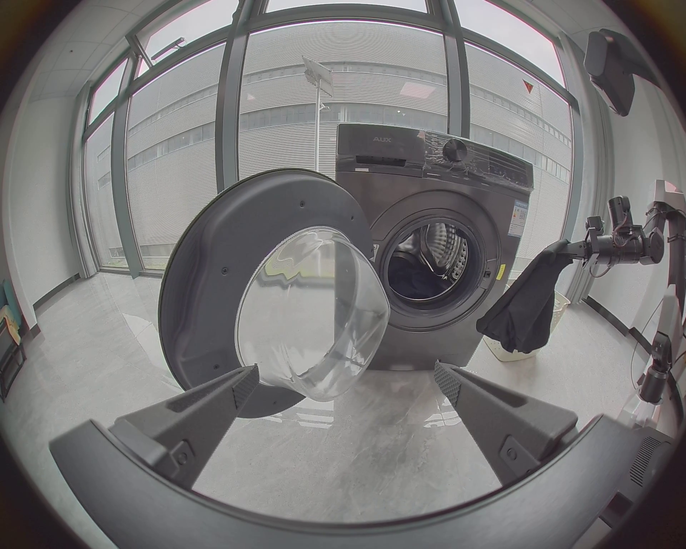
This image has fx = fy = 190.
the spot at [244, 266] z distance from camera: 0.19 m
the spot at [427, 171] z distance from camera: 0.39 m
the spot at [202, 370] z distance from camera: 0.17 m
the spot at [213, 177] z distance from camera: 1.03 m
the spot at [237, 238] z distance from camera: 0.17 m
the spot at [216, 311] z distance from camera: 0.17 m
